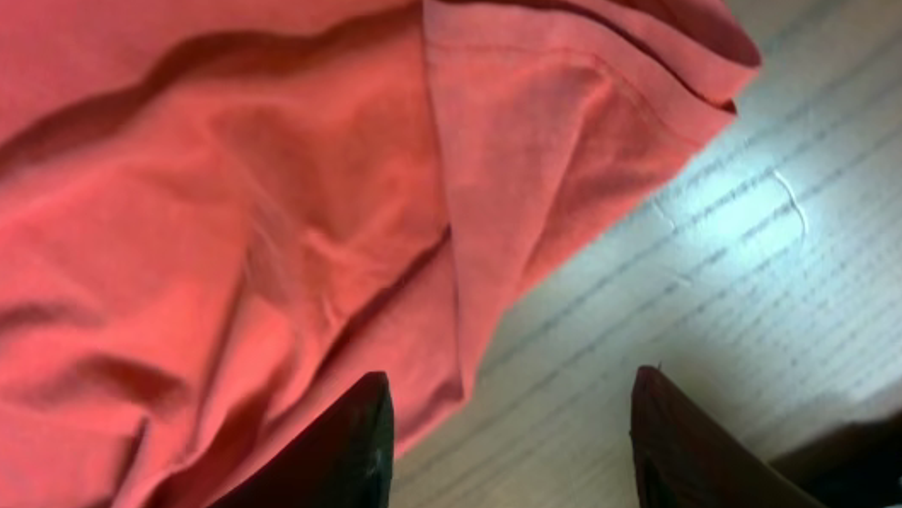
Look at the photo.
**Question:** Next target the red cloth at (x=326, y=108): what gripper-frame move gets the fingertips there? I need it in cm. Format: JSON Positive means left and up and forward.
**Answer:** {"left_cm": 6.0, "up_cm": 2.7, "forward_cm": 10.6}

